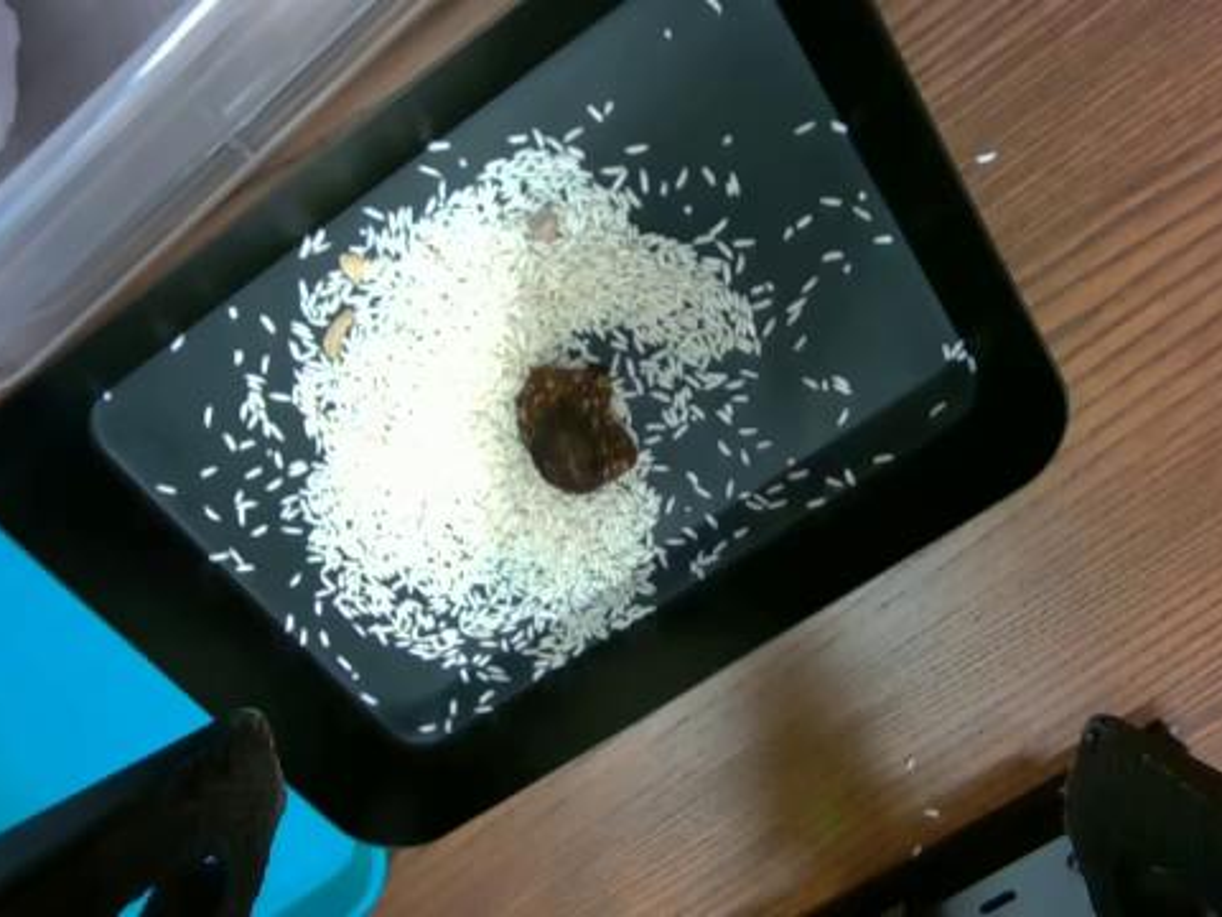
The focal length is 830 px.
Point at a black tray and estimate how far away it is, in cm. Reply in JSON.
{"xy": [398, 785], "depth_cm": 29.9}
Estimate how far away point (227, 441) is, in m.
0.266
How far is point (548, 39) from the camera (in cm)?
22.8
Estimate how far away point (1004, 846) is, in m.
0.345
